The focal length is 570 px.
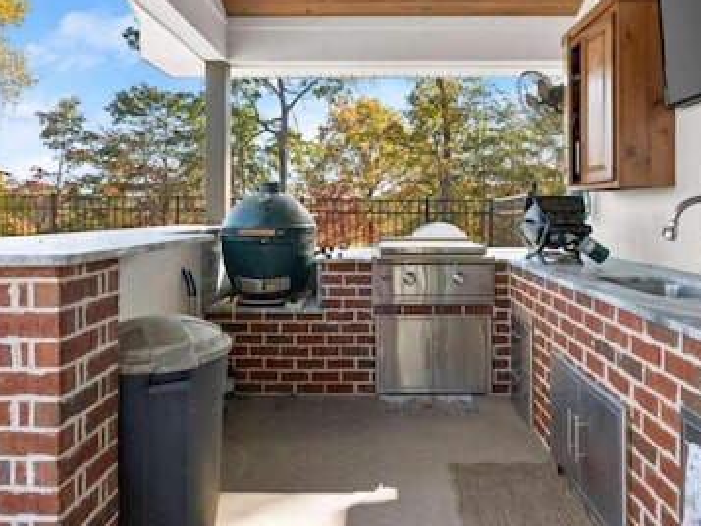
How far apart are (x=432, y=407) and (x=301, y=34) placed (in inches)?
119

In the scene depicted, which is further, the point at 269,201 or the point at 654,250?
the point at 269,201

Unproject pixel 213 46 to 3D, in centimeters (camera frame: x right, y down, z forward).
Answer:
(-103, -164, 424)

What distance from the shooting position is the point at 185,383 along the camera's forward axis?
219 cm

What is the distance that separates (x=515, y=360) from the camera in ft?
13.0

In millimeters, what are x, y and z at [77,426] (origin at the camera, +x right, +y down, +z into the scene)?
(-838, 498, 1837)

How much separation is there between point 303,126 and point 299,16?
18.6 ft

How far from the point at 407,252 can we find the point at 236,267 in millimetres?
1231

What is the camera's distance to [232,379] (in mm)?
4219

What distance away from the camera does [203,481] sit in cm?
234

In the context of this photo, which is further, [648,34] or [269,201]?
[269,201]

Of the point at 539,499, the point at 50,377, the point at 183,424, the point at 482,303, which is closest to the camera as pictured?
the point at 50,377

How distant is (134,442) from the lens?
7.06 feet

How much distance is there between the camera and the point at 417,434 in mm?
3511

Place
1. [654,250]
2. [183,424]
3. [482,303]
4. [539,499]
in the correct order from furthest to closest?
[482,303] > [654,250] > [539,499] > [183,424]

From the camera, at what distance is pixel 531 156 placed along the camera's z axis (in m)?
9.64

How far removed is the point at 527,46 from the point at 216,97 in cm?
255

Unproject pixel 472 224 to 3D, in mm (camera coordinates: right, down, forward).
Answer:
(1497, -483, 6948)

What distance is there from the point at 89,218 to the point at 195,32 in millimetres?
4211

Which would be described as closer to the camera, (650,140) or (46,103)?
(650,140)

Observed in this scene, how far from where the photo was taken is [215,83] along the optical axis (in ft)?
15.0

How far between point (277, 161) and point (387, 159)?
216 cm

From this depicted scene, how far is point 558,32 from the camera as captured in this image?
176 inches
